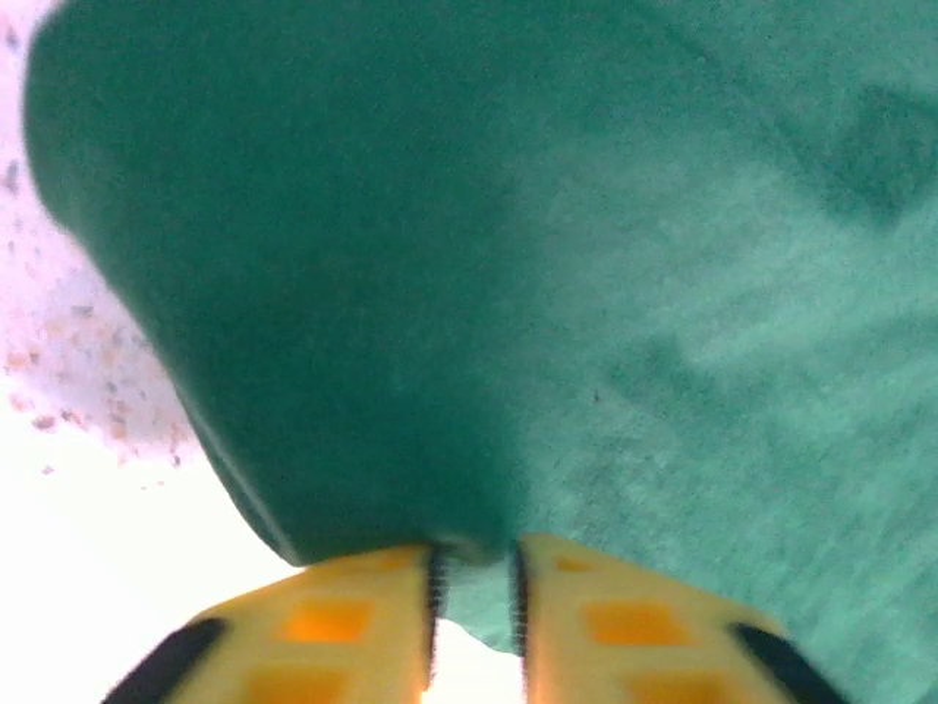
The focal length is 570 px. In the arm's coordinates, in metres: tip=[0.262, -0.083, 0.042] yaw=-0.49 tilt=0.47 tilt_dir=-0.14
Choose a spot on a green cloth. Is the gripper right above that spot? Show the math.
Green cloth: pixel (484, 581)
Where the gripper would land: (432, 498)
Offset right in the image ≈ 0.010 m
Offset up in the image ≈ -0.022 m
Image right, in the arm's axes = (cos(yaw), sin(yaw)) = (cos(-0.49), sin(-0.49)) = (0.882, -0.471)
Image up, in the arm's axes = (-sin(yaw), cos(yaw)) = (0.471, 0.882)
Move = offset right * image right + offset up * image up = 0.010 * (0.882, -0.471) + (-0.022) * (0.471, 0.882) = (-0.002, -0.024) m
Goal = tip + move = (0.262, -0.083) + (-0.002, -0.024) = (0.260, -0.107) m
Distance to move = sqrt((-0.002)^2 + (-0.024)^2) = 0.024 m
Lined up (within 0.02 m)? 0.024 >= 0.02, so no
